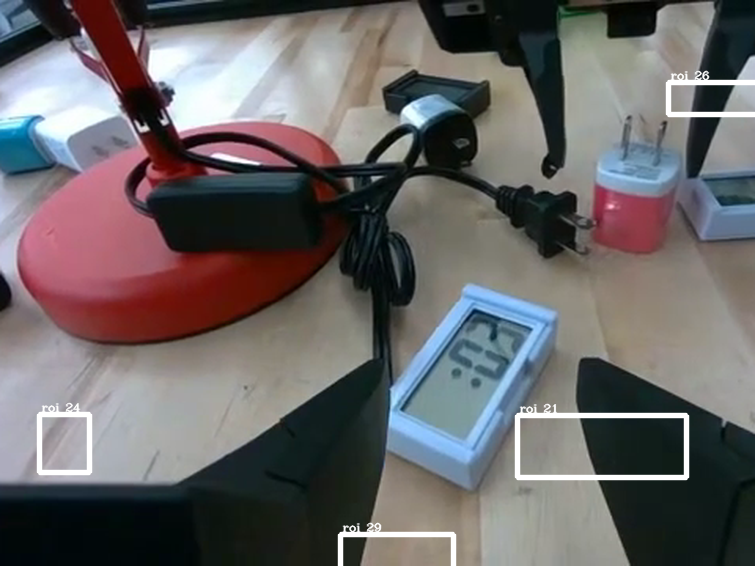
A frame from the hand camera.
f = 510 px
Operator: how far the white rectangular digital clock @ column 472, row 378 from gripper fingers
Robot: 4.5 cm
